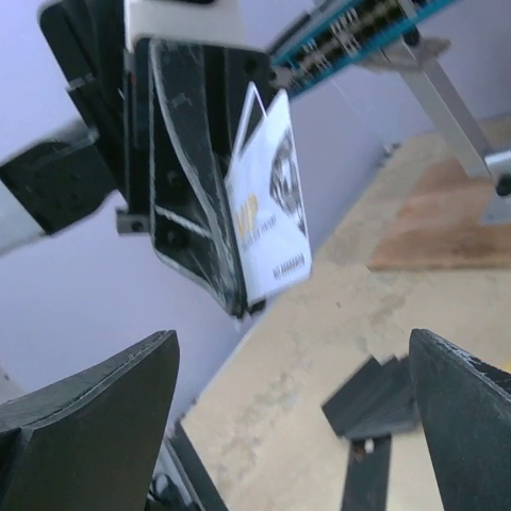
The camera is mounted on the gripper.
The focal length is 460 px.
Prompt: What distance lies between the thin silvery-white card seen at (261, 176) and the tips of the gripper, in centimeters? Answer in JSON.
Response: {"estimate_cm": 5.6}

